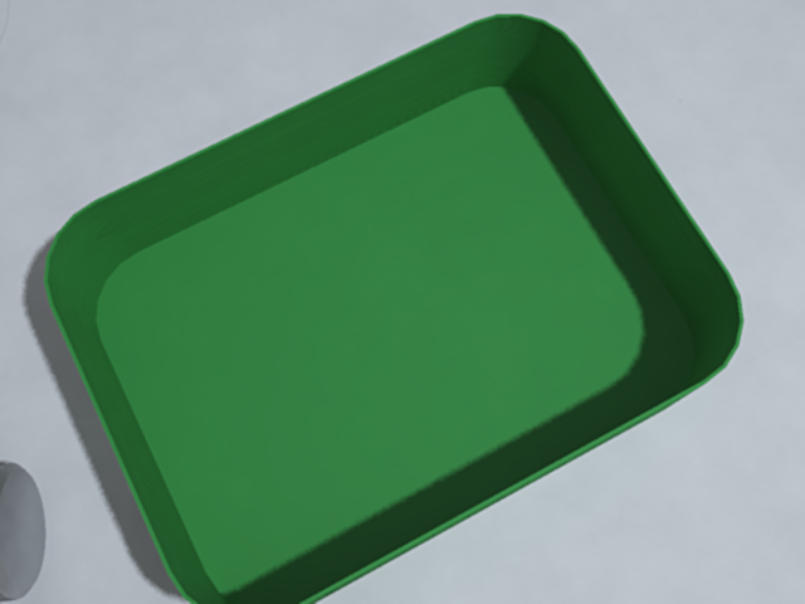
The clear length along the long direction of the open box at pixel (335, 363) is 0.330 m.
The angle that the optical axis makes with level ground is 73°.
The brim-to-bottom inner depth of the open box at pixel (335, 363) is 0.082 m.
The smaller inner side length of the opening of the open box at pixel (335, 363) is 0.244 m.
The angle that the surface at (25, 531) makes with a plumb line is 0°.
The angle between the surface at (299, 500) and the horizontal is 0°.
